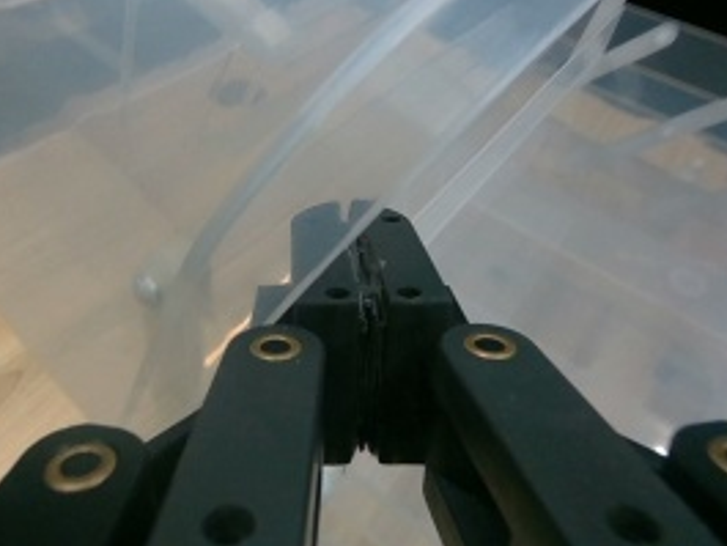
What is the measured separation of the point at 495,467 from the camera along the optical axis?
0.065 meters

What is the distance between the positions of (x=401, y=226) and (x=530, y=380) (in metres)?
0.055

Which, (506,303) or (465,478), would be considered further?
(506,303)

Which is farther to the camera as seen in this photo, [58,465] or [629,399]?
[629,399]

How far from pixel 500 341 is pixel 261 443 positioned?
36 mm

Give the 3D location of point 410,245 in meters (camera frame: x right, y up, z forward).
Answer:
(0.008, 0.005, 0.109)

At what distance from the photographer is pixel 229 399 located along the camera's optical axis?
0.067 m

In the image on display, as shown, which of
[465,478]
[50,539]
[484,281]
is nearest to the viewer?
[50,539]

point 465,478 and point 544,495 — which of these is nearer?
point 544,495

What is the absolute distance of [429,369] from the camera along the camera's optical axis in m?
0.090

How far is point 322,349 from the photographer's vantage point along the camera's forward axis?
7.8cm

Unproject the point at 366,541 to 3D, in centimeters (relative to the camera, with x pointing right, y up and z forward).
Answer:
(0.1, -13.2, 29.5)

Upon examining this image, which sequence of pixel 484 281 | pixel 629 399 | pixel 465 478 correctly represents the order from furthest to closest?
1. pixel 484 281
2. pixel 629 399
3. pixel 465 478

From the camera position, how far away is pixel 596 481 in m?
0.058

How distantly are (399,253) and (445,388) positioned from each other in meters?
0.031

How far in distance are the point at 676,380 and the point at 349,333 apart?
32.8cm

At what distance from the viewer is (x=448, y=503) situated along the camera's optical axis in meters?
0.082

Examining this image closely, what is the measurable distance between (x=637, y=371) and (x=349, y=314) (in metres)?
0.316

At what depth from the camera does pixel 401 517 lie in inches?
12.02

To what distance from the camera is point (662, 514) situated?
0.054 m

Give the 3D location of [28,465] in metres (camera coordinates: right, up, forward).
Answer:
(-0.034, -0.020, 0.057)

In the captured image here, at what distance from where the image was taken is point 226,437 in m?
0.061
